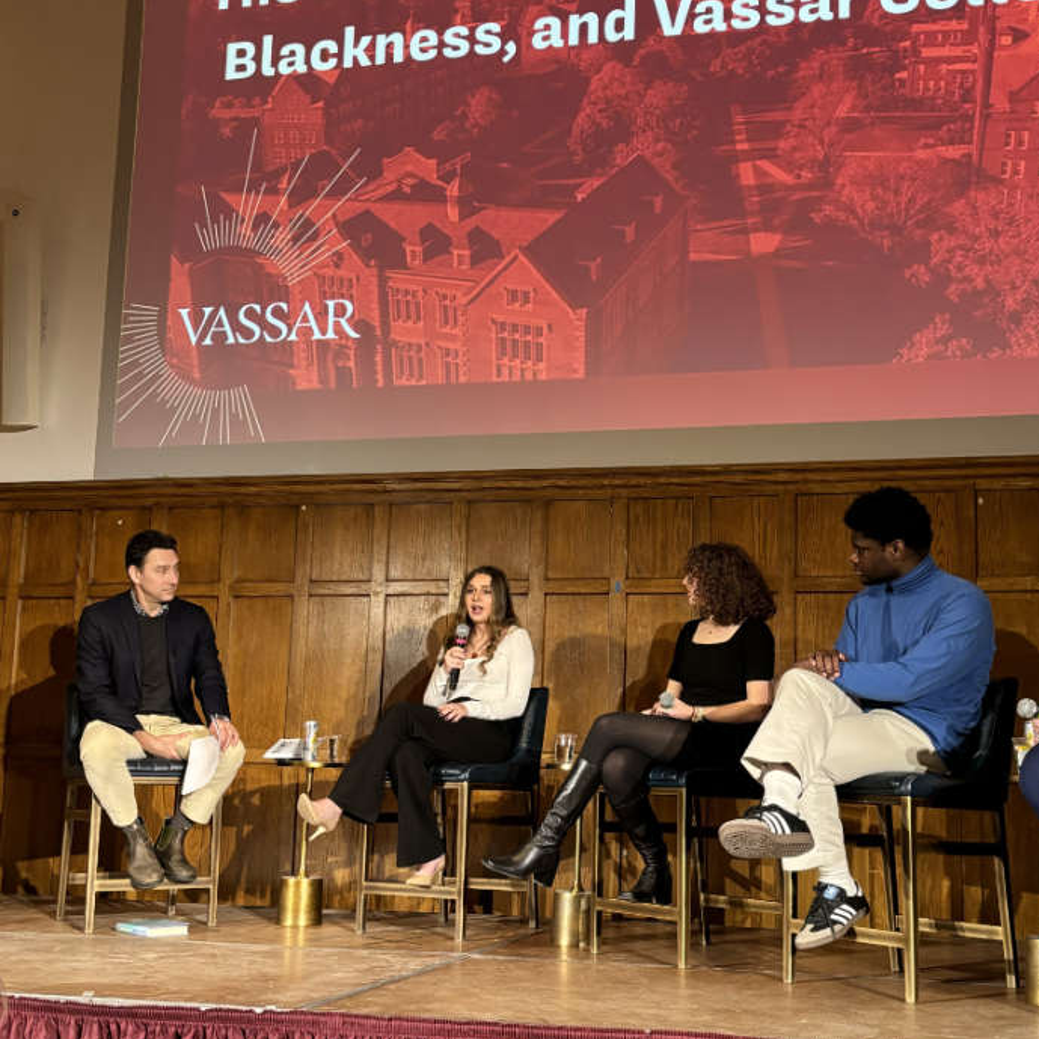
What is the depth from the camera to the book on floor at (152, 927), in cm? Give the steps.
Opposite edges: (114, 928), (189, 928)
True size across the line of sight ~ 21.6 cm
Size in pixels = 189 - 114 = 75 px
Focal length ~ 1680 px
Depth = focal length * true size / size in pixels = 1680 * 21.6 / 75 = 483.8 cm
